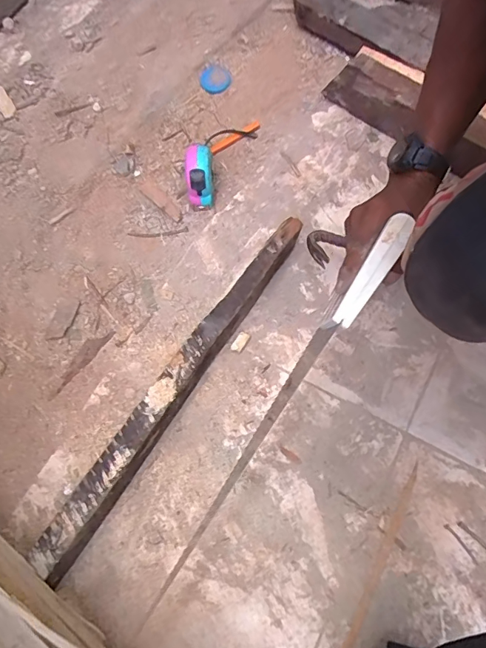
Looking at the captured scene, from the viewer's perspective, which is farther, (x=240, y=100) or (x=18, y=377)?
(x=240, y=100)

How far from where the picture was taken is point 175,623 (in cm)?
49.3

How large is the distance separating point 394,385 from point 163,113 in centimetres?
59.5

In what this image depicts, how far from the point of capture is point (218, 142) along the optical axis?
2.402 ft

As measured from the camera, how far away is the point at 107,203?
0.718 metres

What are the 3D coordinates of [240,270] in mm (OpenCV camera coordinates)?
(-3, -81, 658)

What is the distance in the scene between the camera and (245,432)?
0.574 metres

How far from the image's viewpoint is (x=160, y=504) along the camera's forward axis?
547 mm

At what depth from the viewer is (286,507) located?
21.26 inches

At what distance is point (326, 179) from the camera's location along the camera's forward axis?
0.706 metres

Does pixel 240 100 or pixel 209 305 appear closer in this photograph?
pixel 209 305

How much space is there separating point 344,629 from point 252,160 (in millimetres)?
672

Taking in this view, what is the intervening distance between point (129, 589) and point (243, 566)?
0.139m

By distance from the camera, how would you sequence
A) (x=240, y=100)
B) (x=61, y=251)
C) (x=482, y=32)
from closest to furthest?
(x=482, y=32) → (x=61, y=251) → (x=240, y=100)

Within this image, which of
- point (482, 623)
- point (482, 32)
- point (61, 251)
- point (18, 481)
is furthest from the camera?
point (61, 251)

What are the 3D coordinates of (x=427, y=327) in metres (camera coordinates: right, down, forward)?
(0.261, 0.005, 0.610)

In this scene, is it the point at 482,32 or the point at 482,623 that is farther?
the point at 482,623

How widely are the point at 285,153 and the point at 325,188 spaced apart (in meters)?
0.098

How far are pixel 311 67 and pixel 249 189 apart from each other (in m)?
0.284

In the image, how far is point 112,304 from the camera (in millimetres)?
650

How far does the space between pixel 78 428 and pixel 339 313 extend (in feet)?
1.275

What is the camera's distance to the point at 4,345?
63.4cm

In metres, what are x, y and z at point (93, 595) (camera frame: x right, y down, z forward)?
(-0.177, 0.323, 0.511)
